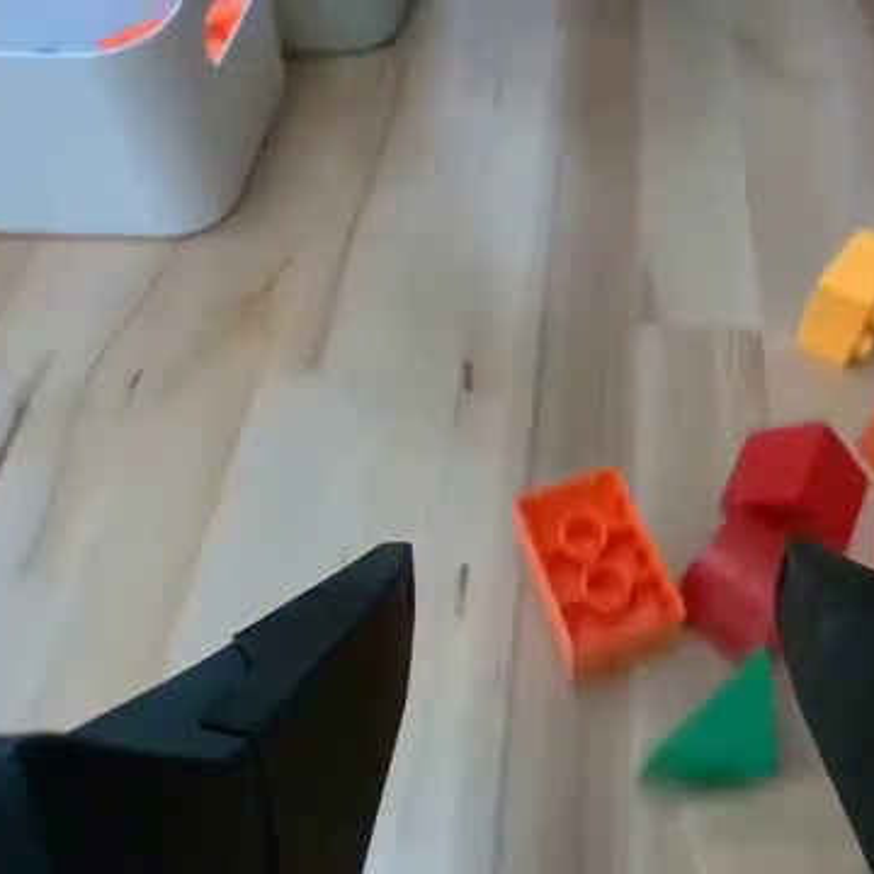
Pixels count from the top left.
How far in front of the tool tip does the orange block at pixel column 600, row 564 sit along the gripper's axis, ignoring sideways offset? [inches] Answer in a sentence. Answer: In the gripper's forward direction, the gap from the tips to the orange block at pixel column 600, row 564 measures 3.5 in.
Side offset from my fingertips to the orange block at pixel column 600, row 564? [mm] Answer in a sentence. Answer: In the left-right direction, the orange block at pixel column 600, row 564 is displaced from the claw by 11 mm right.
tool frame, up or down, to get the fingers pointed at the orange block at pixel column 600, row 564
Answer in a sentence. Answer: To aim directly at the orange block at pixel column 600, row 564, the end effector must shift, in its own frame, down.
